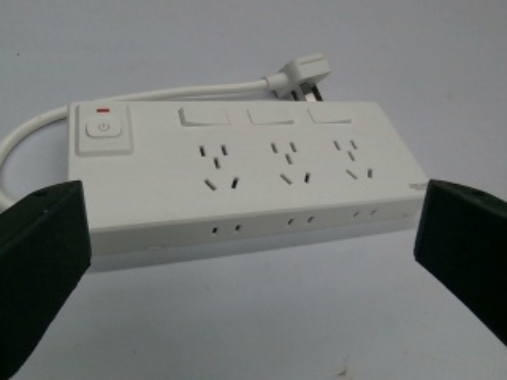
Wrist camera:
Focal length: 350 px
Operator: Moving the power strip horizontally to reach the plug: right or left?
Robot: Right.
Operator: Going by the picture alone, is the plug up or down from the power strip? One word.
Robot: Up.
